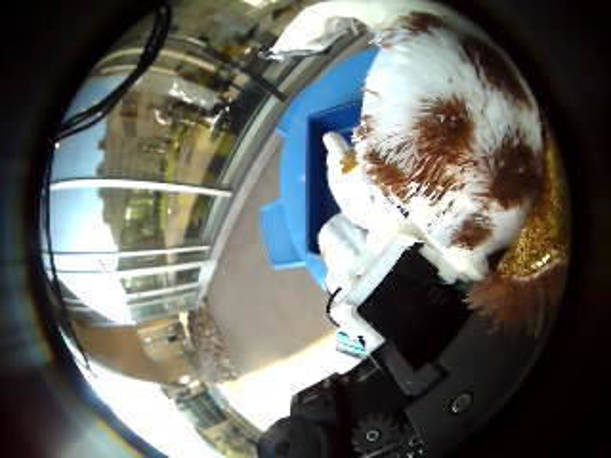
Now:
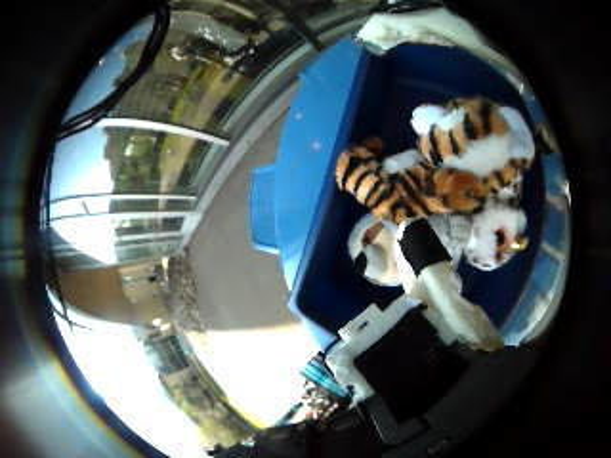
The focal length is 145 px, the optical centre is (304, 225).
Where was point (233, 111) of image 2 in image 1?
[229, 165]
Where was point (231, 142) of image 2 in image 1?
[233, 191]
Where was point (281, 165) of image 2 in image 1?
[286, 196]
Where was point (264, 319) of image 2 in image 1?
[296, 343]
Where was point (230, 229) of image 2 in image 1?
[246, 268]
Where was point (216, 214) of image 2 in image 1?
[231, 258]
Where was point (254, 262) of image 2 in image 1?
[276, 290]
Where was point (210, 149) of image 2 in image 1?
[215, 202]
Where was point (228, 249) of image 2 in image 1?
[248, 286]
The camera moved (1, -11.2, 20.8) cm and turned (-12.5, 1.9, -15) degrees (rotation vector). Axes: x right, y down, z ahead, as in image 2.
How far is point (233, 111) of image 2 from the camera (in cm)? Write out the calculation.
In image 1: (229, 165)
Lens distortion: too large to triangulate
Estimated depth ≈ 116.0 cm
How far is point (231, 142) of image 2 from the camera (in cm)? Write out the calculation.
In image 1: (233, 191)
Lens distortion: too large to triangulate
Estimated depth ≈ 127.4 cm
